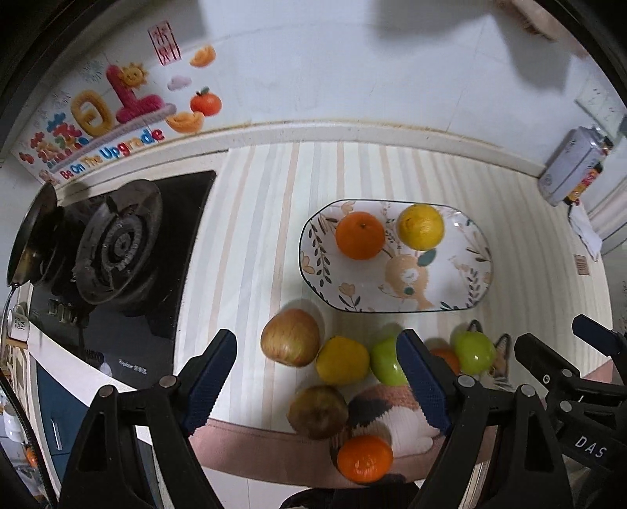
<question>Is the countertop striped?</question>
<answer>Yes, it's striped.</answer>
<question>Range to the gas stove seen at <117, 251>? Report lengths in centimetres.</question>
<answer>33.2</answer>
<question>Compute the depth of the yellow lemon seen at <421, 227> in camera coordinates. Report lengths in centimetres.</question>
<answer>26.7</answer>
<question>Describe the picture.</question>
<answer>A black gripper reaches over a striped kitchen counter with assorted fruit, a patterned plate and a black gas stove.</answer>
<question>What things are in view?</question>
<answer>Oranges, yellow fruits, green fruits, brown round produce, a patterned plate, a gas stove, wall stickers, a gripper</answer>
